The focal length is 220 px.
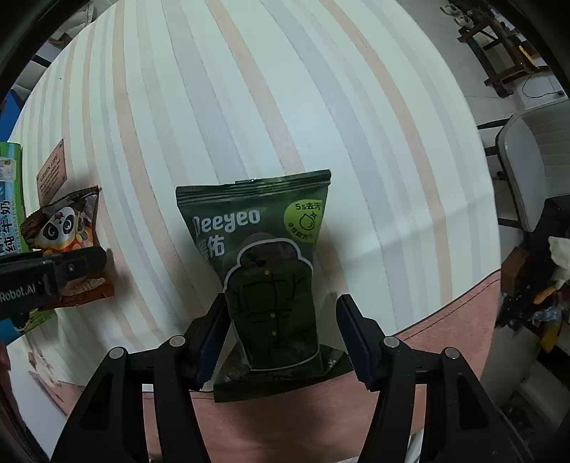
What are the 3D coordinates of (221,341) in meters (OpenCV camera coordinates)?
(-0.028, 0.046, 0.092)

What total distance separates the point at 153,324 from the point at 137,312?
0.016 m

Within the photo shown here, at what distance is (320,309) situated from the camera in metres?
0.130

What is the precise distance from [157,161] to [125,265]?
0.075 metres

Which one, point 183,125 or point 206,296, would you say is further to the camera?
point 206,296

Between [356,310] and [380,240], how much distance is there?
0.049 m

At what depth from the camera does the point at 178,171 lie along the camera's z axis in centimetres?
11.3

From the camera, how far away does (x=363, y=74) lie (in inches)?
3.97

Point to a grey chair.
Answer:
[534, 171]

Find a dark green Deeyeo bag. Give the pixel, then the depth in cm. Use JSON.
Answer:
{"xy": [263, 256], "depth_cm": 8.4}

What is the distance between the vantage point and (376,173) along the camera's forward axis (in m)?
0.114

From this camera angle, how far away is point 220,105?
10.6 cm

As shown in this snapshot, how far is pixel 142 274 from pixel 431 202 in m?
0.197

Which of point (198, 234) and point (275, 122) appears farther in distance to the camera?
point (275, 122)

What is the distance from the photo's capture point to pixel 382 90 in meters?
0.103

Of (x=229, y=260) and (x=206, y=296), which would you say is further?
(x=206, y=296)

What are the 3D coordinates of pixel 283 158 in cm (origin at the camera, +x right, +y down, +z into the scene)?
(0.0, -4.6, 11.3)

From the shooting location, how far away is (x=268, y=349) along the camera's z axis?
100 millimetres

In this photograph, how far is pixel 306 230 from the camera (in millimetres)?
85
